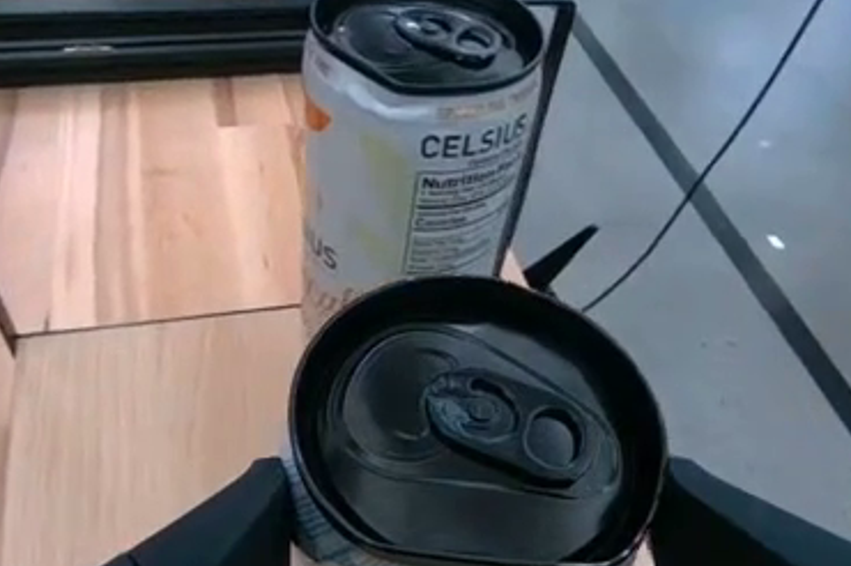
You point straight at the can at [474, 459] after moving 0.002 m to the left and 0.006 m up.
